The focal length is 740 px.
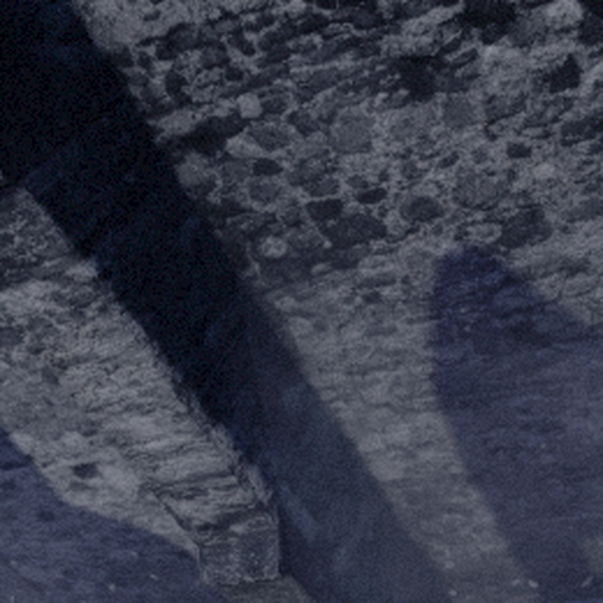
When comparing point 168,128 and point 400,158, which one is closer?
point 400,158

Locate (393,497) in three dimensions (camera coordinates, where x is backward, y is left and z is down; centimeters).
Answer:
(-552, -71, 151)

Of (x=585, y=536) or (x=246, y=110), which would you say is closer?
(x=246, y=110)

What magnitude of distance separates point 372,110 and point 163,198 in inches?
49.8

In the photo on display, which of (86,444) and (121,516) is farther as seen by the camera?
(121,516)

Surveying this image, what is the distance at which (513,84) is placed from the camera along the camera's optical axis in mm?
3572

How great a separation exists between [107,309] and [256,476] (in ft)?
4.23

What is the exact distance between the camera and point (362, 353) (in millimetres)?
4808

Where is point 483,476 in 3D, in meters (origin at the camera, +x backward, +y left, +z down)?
(-5.09, -1.31, 1.26)

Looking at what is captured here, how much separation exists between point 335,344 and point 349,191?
1.09 metres

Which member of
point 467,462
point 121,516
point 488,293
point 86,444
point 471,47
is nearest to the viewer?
point 471,47

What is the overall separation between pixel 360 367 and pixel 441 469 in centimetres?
103

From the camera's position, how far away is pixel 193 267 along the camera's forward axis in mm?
4440

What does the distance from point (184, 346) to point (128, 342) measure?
13.6 inches

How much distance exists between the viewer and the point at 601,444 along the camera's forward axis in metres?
4.58

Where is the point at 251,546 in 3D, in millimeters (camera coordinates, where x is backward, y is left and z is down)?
(-4503, 287, 1499)

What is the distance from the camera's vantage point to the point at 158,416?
13.7 ft

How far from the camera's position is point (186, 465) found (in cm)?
432

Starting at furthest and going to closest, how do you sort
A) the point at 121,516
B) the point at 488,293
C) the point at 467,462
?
the point at 121,516 > the point at 467,462 > the point at 488,293

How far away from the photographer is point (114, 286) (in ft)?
12.8

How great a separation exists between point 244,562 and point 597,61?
11.1ft

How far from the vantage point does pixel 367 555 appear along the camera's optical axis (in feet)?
17.0

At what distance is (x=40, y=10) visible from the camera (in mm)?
3986
